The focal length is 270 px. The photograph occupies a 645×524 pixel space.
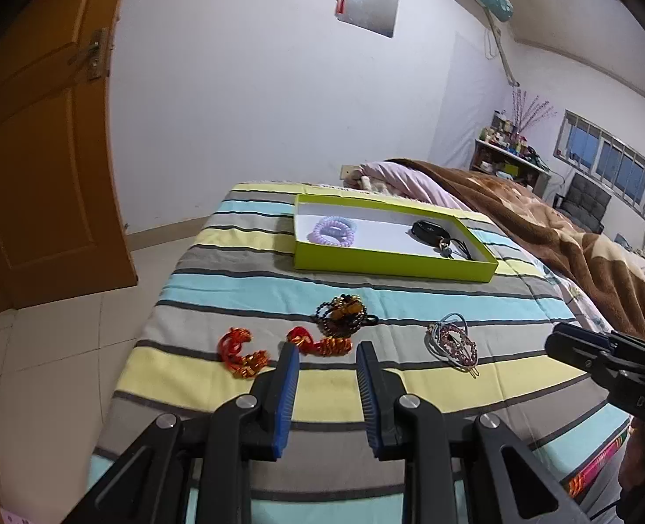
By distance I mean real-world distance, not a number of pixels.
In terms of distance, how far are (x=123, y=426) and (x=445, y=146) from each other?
2.368 metres

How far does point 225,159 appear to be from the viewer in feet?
3.866

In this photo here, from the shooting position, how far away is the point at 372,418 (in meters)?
0.074

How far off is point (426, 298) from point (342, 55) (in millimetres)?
1421

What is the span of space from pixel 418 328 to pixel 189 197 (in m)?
1.257

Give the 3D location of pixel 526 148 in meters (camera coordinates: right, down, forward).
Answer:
(1.867, -1.093, 1.796)

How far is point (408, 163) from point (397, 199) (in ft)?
1.240

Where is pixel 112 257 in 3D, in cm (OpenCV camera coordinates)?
(-80.3, -3.4, 80.0)

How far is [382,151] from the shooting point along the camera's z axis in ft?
5.336

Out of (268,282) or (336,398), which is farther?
(268,282)

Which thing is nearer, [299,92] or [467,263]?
[467,263]

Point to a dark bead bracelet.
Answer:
[341, 314]

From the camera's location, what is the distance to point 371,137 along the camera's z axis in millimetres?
1523

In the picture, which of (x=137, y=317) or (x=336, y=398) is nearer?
(x=336, y=398)

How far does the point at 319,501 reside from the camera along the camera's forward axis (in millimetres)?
111

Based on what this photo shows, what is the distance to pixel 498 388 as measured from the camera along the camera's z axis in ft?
0.620

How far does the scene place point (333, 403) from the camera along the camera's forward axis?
0.173m

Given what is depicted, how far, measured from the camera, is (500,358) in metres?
0.220

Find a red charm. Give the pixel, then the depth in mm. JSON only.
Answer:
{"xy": [319, 343], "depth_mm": 210}
